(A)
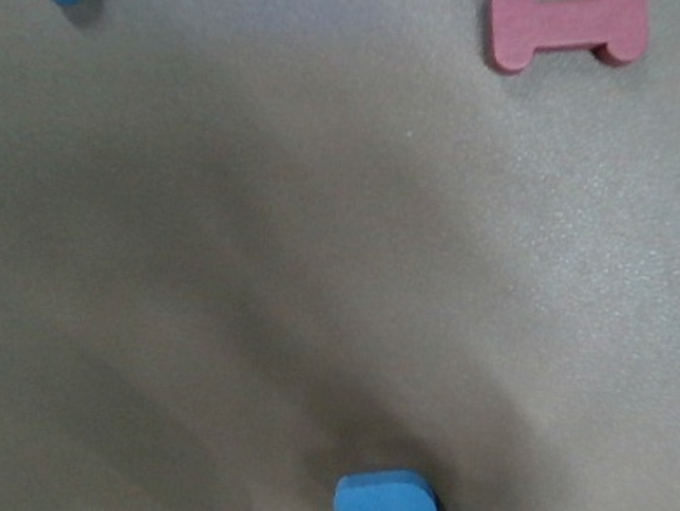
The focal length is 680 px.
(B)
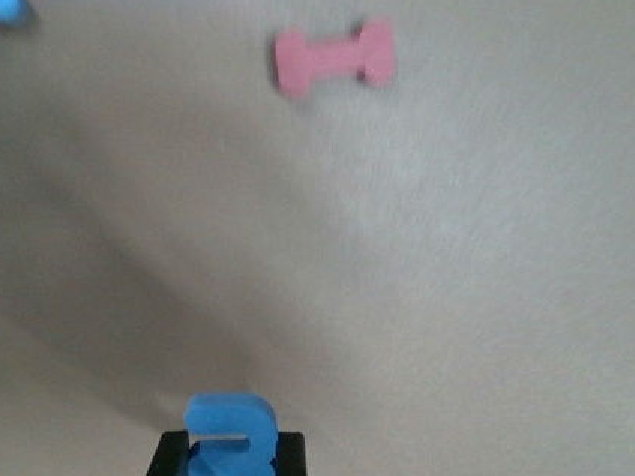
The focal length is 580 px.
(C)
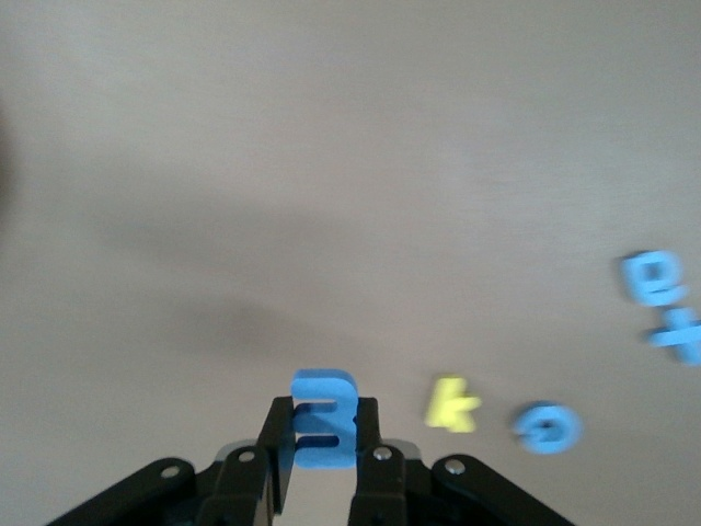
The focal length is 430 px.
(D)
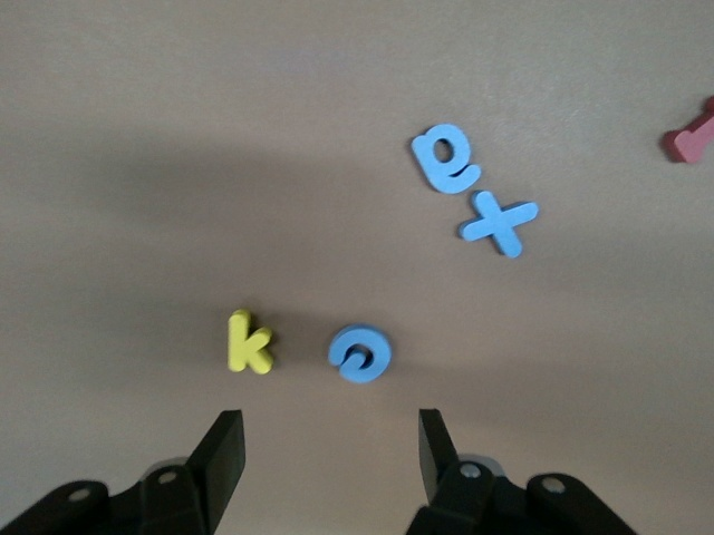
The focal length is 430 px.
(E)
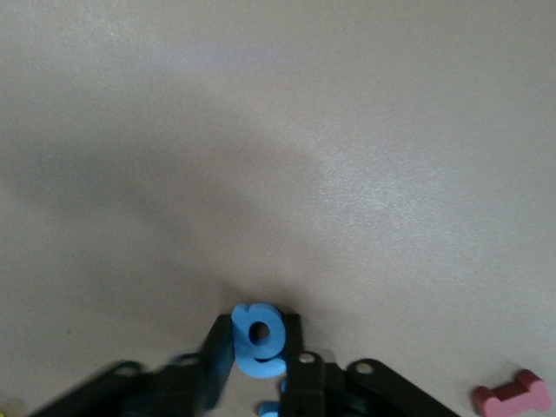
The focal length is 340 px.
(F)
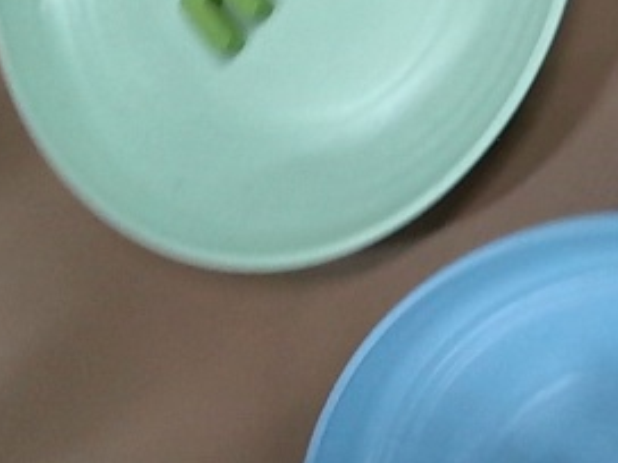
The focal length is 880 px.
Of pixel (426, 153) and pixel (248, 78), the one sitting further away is pixel (248, 78).
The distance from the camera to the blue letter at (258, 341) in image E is 15 cm.
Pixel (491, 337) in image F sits 24 cm from the camera.
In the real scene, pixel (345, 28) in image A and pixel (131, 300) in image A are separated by 8 cm, point to point.
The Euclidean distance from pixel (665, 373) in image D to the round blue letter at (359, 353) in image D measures 17 cm.
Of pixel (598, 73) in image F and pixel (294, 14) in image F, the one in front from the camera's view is pixel (598, 73) in image F.
